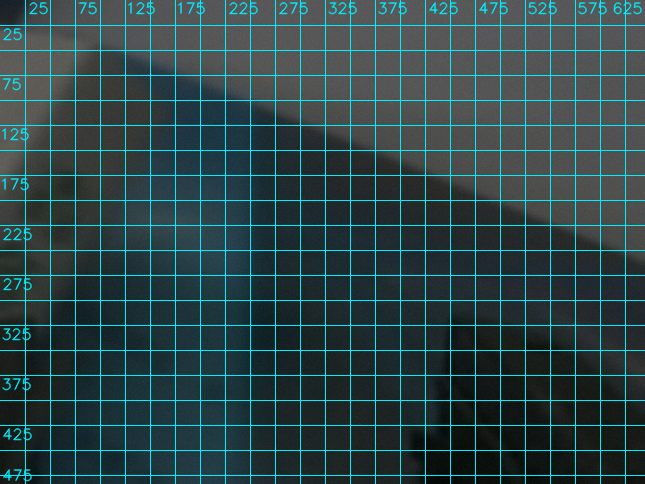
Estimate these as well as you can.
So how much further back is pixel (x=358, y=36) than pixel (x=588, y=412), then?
About 6.3in
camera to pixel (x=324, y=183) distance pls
About 7.1in
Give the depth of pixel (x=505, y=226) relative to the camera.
About 6.7in
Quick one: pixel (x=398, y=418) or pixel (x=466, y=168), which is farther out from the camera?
Pixel (x=466, y=168)
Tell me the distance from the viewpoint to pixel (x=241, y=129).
About 7.5in
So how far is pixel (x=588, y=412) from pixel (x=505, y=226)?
About 3.5in
